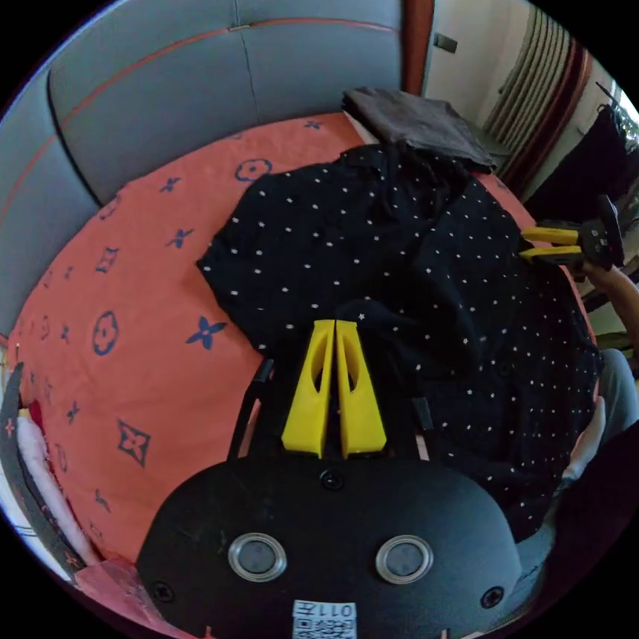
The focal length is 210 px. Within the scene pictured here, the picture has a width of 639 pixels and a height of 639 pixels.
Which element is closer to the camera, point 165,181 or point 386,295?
point 386,295

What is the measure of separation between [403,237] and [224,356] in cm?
25.7

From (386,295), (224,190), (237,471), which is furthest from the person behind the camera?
(224,190)

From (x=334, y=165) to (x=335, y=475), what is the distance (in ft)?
1.143

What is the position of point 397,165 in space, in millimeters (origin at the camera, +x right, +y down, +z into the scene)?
(127, -254, 275)

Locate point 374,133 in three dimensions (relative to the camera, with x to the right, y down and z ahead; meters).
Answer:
(0.111, -0.382, 0.319)

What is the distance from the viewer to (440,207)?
26.5 centimetres

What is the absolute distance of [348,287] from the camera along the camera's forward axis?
0.226 m

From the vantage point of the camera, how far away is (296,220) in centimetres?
25.3

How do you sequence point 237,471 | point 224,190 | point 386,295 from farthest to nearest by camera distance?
point 224,190
point 386,295
point 237,471

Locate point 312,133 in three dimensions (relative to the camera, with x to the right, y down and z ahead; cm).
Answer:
(-1.9, -40.5, 34.9)

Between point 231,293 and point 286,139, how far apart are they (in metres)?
0.375

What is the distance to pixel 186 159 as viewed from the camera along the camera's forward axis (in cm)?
32.9

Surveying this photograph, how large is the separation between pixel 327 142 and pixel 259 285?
0.354m

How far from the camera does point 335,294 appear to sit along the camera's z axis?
0.224m

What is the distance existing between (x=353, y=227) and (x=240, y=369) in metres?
0.218

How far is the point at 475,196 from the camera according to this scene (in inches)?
10.42

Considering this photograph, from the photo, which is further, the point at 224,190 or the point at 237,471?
the point at 224,190

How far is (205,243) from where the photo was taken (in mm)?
265

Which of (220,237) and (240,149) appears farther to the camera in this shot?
(240,149)

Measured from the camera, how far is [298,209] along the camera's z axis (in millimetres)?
255

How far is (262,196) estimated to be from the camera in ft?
0.803

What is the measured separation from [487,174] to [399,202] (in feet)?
1.118
